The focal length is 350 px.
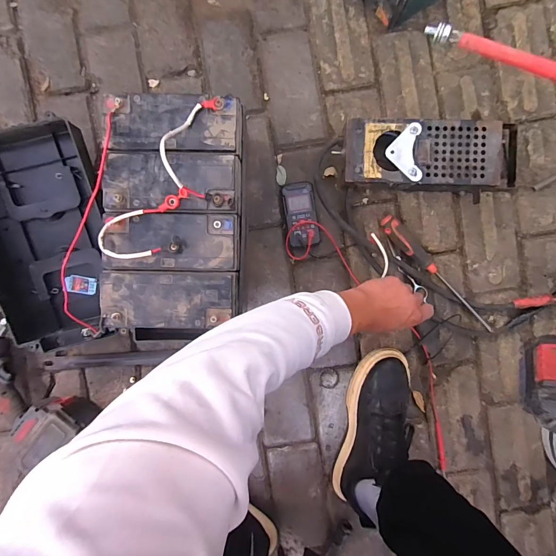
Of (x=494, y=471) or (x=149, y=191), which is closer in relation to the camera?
(x=149, y=191)

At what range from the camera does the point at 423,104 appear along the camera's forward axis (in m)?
0.619

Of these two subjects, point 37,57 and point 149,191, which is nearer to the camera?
point 149,191

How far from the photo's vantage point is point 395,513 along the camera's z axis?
1.613 ft

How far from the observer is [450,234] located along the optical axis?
630 millimetres

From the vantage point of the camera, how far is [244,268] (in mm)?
640

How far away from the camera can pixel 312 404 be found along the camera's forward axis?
0.652 meters

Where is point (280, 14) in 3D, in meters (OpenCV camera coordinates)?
(0.004, -0.458, 0.616)

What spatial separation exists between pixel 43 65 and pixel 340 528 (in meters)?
0.977

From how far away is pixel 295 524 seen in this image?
2.184 feet

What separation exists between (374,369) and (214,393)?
1.283ft

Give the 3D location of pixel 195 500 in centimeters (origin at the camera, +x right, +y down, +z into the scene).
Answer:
(-4.8, 13.1, 20.8)

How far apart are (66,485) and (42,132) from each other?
544 millimetres

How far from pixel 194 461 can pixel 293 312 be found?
0.178 metres

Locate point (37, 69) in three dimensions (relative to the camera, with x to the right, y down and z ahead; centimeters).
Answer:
(-41.6, -36.1, 61.2)

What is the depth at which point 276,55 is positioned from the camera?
618 mm

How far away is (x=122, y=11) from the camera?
1.997 feet

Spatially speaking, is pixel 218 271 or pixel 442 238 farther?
pixel 442 238

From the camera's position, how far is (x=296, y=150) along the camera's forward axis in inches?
24.79

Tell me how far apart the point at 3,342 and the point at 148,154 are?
1.442ft

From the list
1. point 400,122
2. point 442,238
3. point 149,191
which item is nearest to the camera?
point 149,191

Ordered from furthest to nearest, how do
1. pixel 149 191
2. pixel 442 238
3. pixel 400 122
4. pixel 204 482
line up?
pixel 442 238 > pixel 400 122 > pixel 149 191 > pixel 204 482

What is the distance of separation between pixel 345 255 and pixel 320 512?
482mm
